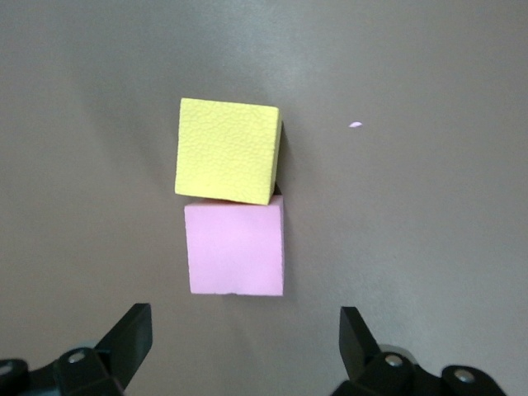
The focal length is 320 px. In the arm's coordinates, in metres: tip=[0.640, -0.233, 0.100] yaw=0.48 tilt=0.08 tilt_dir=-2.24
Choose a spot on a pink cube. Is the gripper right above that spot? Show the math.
Pink cube: at (236, 247)
Spot straight below the gripper: (256, 287)
Gap right in the image ≈ -0.012 m
Gap up in the image ≈ 0.027 m
Image right, in the arm's axes = (cos(yaw), sin(yaw)) = (cos(0.48), sin(0.48)) = (0.887, 0.462)
Image up, in the arm's axes = (-sin(yaw), cos(yaw)) = (-0.462, 0.887)
Move = gap right * image right + gap up * image up = -0.012 * (0.887, 0.462) + 0.027 * (-0.462, 0.887) = (-0.023, 0.018) m
Goal = tip + move = (0.640, -0.233) + (-0.023, 0.018) = (0.617, -0.215) m
Distance to move = sqrt((-0.023)^2 + 0.018^2) = 0.029 m
Lined up (within 0.02 m)? 0.029 >= 0.02, so no
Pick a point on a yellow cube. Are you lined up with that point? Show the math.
Yellow cube: at (227, 151)
Spot straight below the gripper: (256, 287)
Gap right in the image ≈ -0.015 m
Gap up in the image ≈ 0.089 m
Image right, in the arm's axes = (cos(yaw), sin(yaw)) = (cos(0.48), sin(0.48)) = (0.887, 0.462)
Image up, in the arm's axes = (-sin(yaw), cos(yaw)) = (-0.462, 0.887)
Move = gap right * image right + gap up * image up = -0.015 * (0.887, 0.462) + 0.089 * (-0.462, 0.887) = (-0.054, 0.072) m
Goal = tip + move = (0.640, -0.233) + (-0.054, 0.072) = (0.586, -0.161) m
Distance to move = sqrt((-0.054)^2 + 0.072^2) = 0.090 m
Lined up (within 0.02 m)? 0.090 >= 0.02, so no
